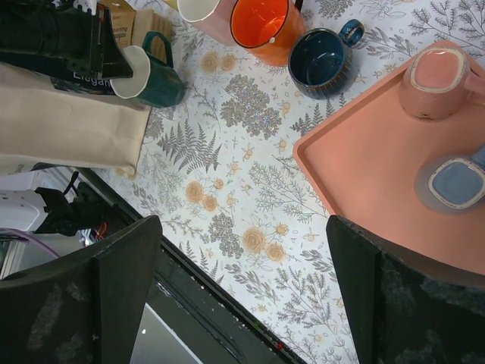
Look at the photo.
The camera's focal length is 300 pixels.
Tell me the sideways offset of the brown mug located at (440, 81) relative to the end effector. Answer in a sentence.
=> I need to move sideways to line up with the brown mug located at (440, 81), and the move is 18.6 cm right.
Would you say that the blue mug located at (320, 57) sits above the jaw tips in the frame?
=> Yes.
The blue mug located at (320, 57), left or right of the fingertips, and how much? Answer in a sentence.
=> The off-center distance of the blue mug located at (320, 57) from the gripper centerline is 11.3 cm right.
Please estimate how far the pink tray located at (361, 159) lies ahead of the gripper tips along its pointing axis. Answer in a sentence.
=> Projected onto the approach axis, the distance from the fingertips to the pink tray comes to 19.9 cm.
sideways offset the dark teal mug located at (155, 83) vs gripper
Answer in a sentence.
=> The left/right gap between the gripper fingers and the dark teal mug located at (155, 83) measures 14.0 cm left.
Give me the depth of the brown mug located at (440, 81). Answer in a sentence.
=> From where the picture was taken, the brown mug located at (440, 81) is about 27.6 cm away.
